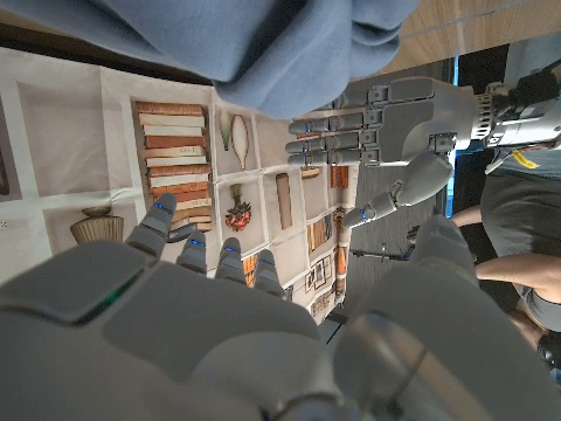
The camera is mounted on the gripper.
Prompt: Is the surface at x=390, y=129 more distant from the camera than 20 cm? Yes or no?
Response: Yes.

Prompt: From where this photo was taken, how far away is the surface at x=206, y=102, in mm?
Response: The depth is 556 mm.

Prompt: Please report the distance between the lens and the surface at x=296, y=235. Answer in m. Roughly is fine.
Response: It's 0.89 m away.

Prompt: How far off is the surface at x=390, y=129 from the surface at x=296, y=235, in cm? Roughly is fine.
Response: It's about 62 cm.

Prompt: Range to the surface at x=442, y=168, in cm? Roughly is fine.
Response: Looks like 27 cm.

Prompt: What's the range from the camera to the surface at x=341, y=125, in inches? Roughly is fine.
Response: 12 in or so.

